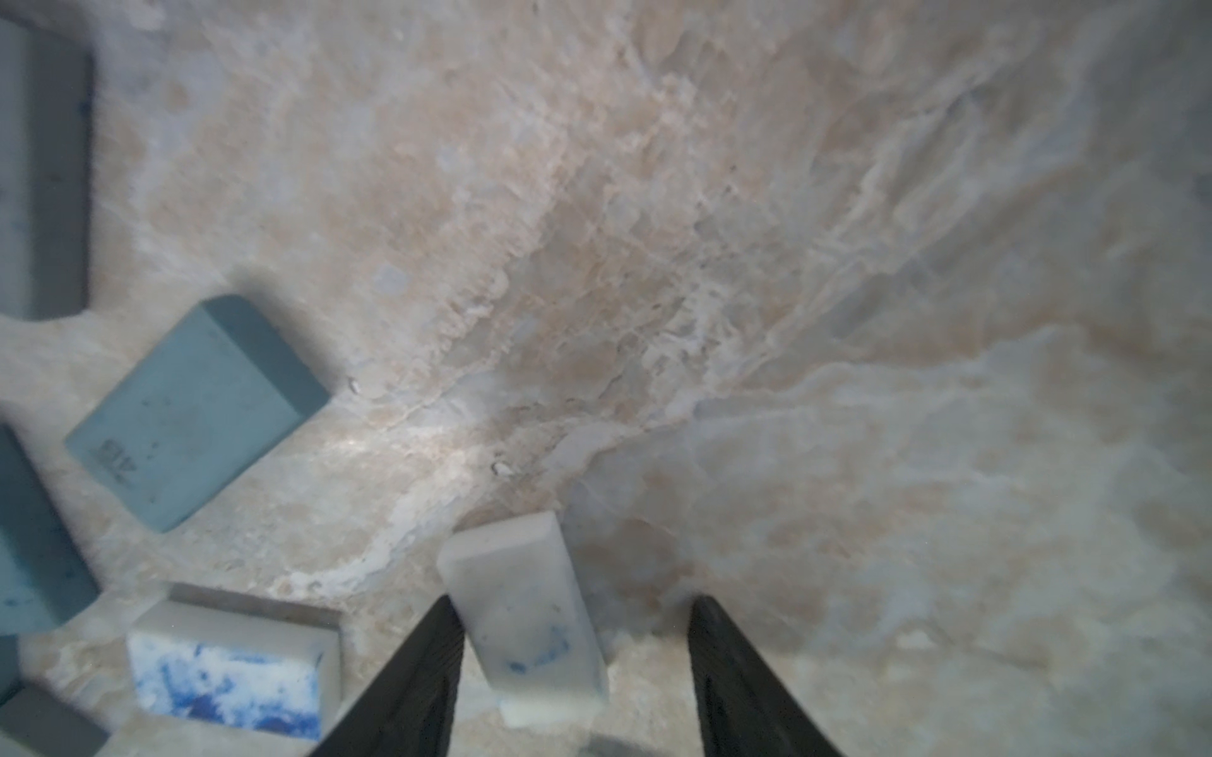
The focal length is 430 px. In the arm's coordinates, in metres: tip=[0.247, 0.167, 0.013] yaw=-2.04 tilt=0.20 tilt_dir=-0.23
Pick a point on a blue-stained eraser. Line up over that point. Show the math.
Blue-stained eraser: pixel (226, 682)
Spot straight below the gripper: (582, 621)
Error right in the picture ≈ -0.080 m
Error up in the picture ≈ -0.015 m
Picture right, in the arm's axes = (cos(yaw), sin(yaw)) = (cos(-2.04), sin(-2.04)) = (-0.452, -0.892)
Picture up, in the arm's axes = (-sin(yaw), cos(yaw)) = (0.892, -0.452)
Move = error right × picture right + error up × picture up = -0.080 × (-0.452, -0.892) + (-0.015) × (0.892, -0.452) = (0.023, 0.078) m
Target = tip + move = (0.247, 0.167) + (0.023, 0.078) = (0.270, 0.245) m
Length of the move = √(0.023² + 0.078²) = 0.081 m
Already lined up (within 0.02 m)? 0.081 ≥ 0.02, so no
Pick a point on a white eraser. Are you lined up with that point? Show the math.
White eraser: pixel (524, 623)
Spot straight below the gripper: (582, 621)
Error right in the picture ≈ -0.011 m
Error up in the picture ≈ 0.007 m
Picture right, in the arm's axes = (cos(yaw), sin(yaw)) = (cos(-2.04), sin(-2.04)) = (-0.452, -0.892)
Picture up, in the arm's axes = (-sin(yaw), cos(yaw)) = (0.892, -0.452)
Move = error right × picture right + error up × picture up = -0.011 × (-0.452, -0.892) + 0.007 × (0.892, -0.452) = (0.011, 0.007) m
Target = tip + move = (0.247, 0.167) + (0.011, 0.007) = (0.258, 0.174) m
Length of the move = √(0.011² + 0.007²) = 0.013 m
Lined up (within 0.02 m)? 0.013 < 0.02, so yes
